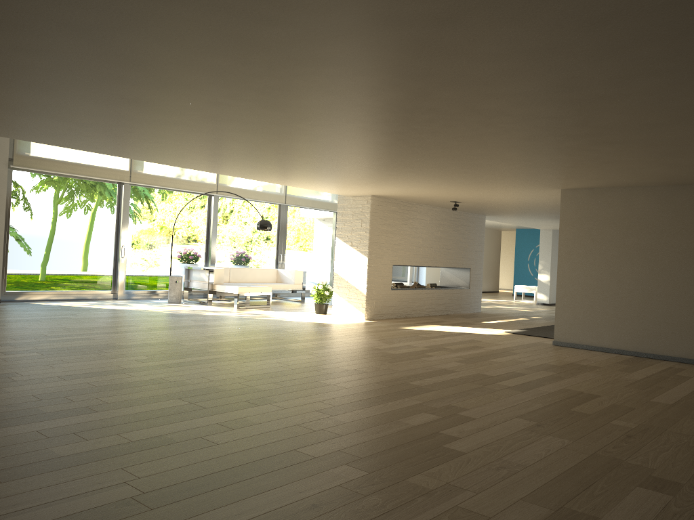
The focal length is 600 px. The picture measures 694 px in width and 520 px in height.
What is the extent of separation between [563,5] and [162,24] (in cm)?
169

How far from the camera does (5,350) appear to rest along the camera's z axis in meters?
5.21

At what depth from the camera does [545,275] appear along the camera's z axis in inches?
605

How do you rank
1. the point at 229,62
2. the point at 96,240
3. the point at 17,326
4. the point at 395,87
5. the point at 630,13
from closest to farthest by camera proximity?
the point at 630,13
the point at 229,62
the point at 395,87
the point at 17,326
the point at 96,240

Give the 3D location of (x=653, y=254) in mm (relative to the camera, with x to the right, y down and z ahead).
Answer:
(3462, 30, 6785)

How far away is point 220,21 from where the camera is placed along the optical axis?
8.56ft

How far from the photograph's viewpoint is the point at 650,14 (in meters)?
2.32

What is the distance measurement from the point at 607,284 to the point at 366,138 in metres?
3.84

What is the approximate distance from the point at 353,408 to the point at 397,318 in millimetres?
6140

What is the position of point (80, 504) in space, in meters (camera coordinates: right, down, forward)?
(-0.98, 0.93, 2.20)

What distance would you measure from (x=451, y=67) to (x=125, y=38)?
5.27 feet

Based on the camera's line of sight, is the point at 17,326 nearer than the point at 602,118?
No

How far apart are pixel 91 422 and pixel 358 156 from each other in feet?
11.7

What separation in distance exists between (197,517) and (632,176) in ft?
18.5

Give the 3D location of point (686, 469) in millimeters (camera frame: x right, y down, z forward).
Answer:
(1672, 1070, 2957)

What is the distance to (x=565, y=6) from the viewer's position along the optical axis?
228 centimetres

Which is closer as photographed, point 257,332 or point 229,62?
point 229,62

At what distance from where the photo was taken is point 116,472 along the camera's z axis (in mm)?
2537

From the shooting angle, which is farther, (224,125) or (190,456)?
(224,125)

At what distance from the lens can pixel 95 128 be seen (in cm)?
517

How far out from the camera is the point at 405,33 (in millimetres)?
2639

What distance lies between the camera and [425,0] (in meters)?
2.29

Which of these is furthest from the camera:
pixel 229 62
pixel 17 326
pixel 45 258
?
pixel 45 258
